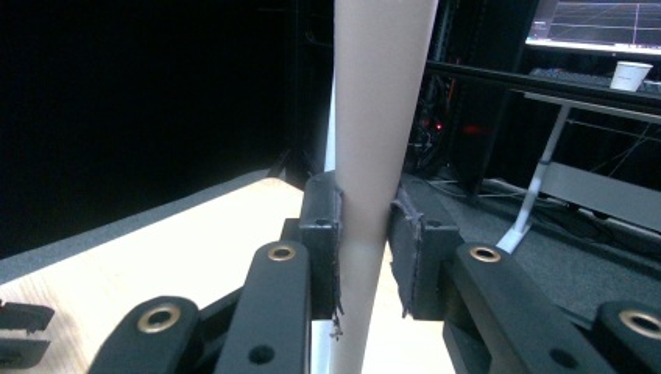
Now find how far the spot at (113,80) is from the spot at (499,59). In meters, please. 1.415 m
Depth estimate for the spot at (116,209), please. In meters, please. 1.272 m
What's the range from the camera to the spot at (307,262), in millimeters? 68 mm
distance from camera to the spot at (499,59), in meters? 1.354 m
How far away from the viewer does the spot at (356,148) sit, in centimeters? 7.8 cm
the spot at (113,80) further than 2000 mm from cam no
